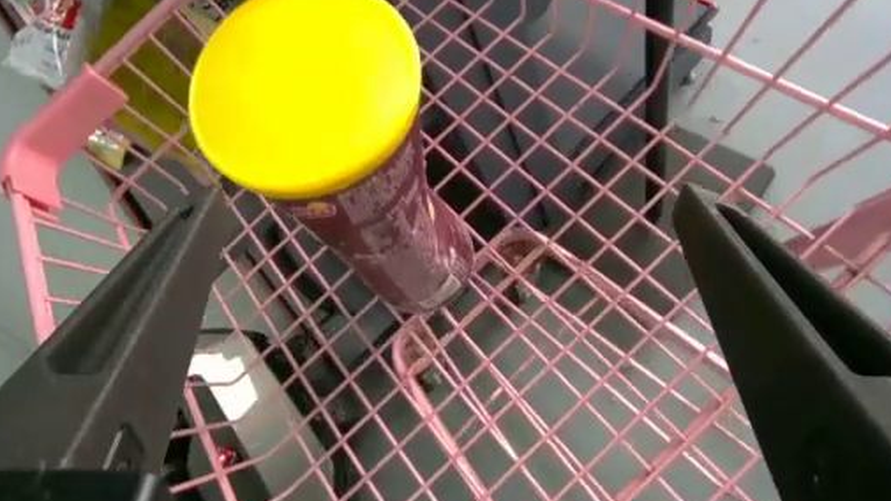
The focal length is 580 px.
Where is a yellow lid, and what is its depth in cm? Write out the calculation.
Position in the image: (306, 83)
Edges: (222, 172), (389, 5)
Span in the image = sqrt((389 - 222)^2 + (172 - 5)^2) = 236 px
Real span: about 6.9 cm
Depth = focal length * real span / span in the image = 580 * 6.9 / 236 = 17.0 cm
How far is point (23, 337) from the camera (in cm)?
134.8
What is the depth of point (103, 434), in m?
0.072
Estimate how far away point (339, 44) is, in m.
0.168
